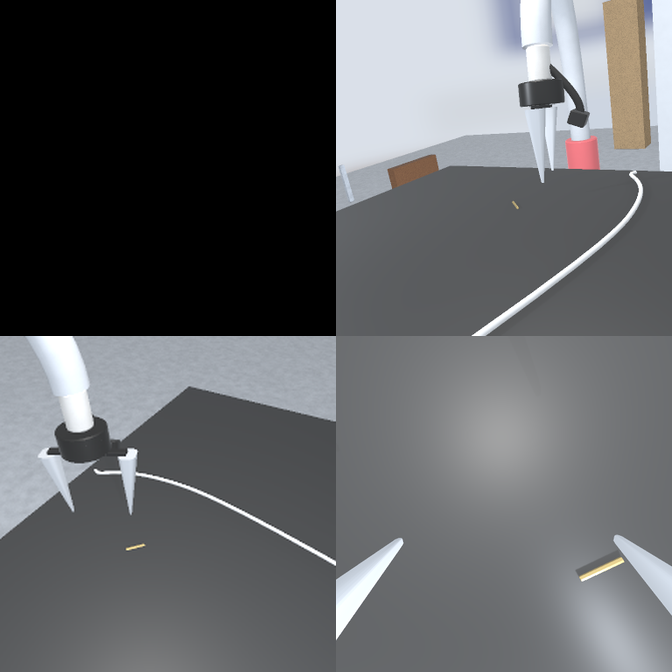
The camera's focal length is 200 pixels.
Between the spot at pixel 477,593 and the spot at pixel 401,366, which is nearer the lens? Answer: the spot at pixel 401,366
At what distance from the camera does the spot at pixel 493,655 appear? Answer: roughly 7.4 in
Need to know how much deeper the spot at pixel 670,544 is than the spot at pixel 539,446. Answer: roughly 1.5 in
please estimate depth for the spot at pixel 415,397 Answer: roughly 3.8 in
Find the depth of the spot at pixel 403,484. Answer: roughly 4.5 in
